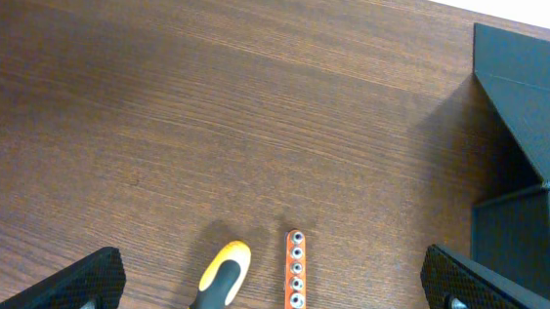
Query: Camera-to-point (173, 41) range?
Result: 35.7 cm
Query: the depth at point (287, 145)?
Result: 32.3 cm
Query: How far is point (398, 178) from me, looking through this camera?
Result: 32.1 cm
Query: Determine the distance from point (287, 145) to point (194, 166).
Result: 9.4 cm
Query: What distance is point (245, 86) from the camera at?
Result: 34.4 cm
